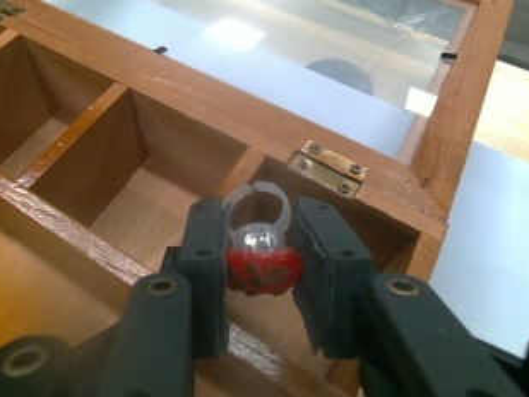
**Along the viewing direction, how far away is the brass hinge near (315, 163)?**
Approximately 5 in.

